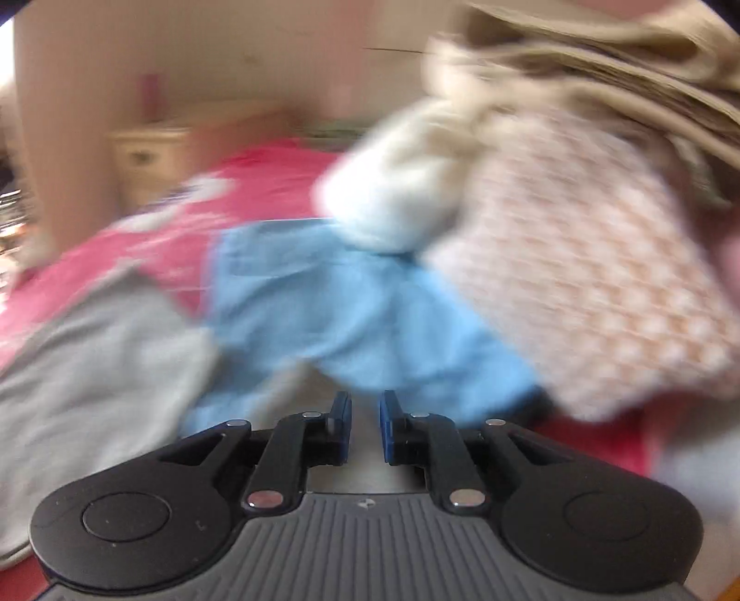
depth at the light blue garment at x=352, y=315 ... 281 mm
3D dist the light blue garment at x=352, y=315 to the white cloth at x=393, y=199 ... 99 mm
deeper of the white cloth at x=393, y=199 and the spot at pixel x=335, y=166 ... the spot at pixel x=335, y=166
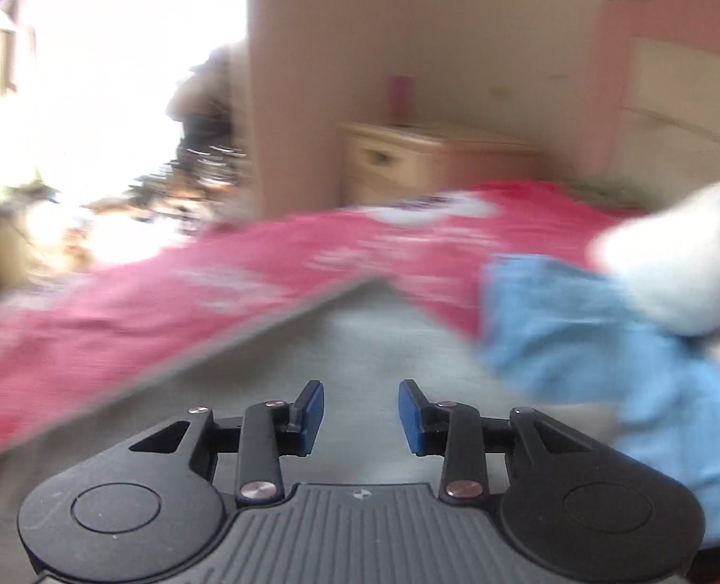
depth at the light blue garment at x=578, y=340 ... 206 mm
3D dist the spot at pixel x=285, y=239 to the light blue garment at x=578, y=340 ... 322 mm
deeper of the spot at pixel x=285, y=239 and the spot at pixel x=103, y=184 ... the spot at pixel x=103, y=184
